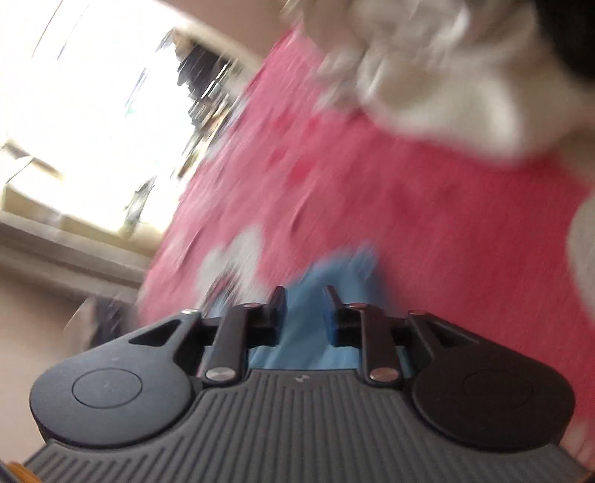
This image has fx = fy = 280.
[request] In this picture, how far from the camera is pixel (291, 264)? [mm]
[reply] 236
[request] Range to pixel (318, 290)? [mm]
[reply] 178
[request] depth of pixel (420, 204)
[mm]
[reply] 166
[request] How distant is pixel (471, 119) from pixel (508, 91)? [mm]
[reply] 32
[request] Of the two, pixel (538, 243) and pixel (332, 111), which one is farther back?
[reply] pixel (332, 111)
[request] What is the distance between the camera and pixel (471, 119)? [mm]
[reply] 121
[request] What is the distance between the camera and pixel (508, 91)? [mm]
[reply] 90
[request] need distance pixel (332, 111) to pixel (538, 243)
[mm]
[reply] 225
